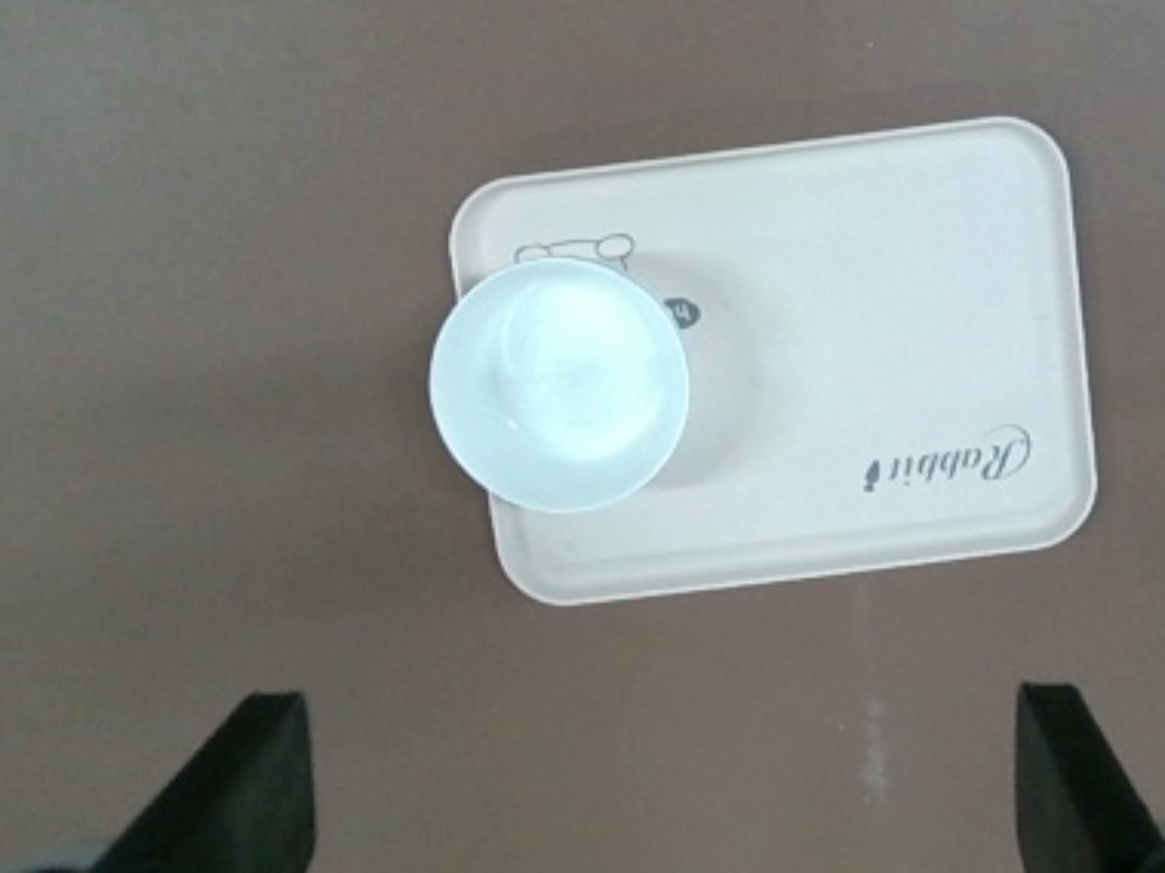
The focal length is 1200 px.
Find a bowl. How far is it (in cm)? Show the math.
Location: (557, 388)
Edges: (428, 387), (690, 387)
Span in the image = 690 − 428 = 262 px
True span ≈ 12.0 cm
Distance from the camera = focal length × true span ÷ span in the image = 1200 × 12.0 ÷ 262 = 55.0 cm
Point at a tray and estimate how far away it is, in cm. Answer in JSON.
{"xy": [920, 278], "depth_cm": 59.3}
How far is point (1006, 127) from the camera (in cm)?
58.4
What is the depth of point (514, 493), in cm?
55.5
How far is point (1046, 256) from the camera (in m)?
0.591
